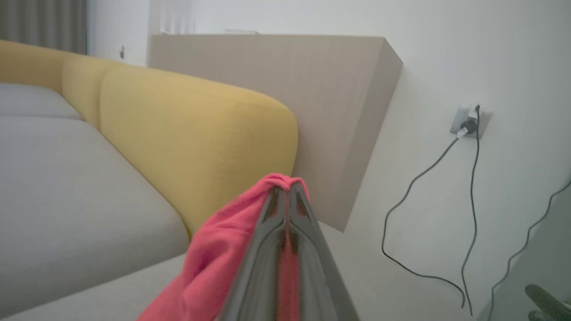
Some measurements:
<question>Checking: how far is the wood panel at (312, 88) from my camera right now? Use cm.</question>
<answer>71 cm</answer>
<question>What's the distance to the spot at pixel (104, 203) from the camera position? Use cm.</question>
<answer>50 cm</answer>
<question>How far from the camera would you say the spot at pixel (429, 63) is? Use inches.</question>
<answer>29 in</answer>
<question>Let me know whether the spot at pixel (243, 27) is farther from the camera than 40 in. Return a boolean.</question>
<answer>True</answer>
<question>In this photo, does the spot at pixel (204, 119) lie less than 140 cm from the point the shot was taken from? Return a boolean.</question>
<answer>True</answer>
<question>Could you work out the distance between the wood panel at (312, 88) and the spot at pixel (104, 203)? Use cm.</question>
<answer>65 cm</answer>
